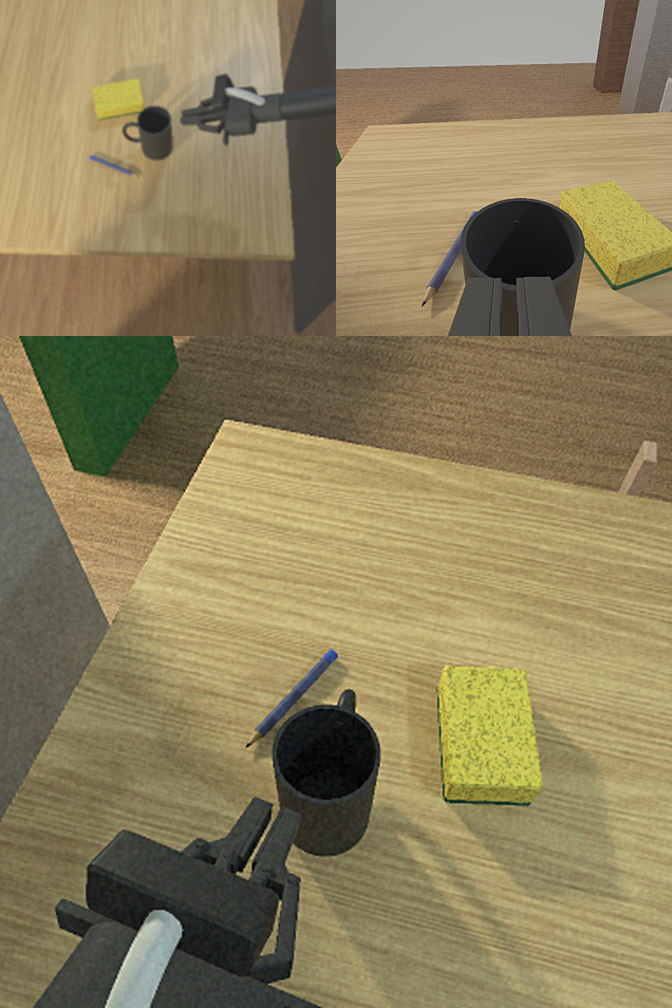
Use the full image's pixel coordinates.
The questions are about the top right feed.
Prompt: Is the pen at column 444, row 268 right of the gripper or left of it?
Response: From what I can see, left.

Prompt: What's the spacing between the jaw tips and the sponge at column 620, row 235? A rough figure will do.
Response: Something like 201 millimetres.

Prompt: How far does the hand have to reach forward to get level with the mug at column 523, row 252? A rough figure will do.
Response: About 114 millimetres along the axis.

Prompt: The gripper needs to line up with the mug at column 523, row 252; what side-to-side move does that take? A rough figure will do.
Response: Just about 11 millimetres right.

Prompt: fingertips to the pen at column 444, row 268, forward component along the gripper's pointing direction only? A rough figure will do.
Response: Approximately 161 millimetres.

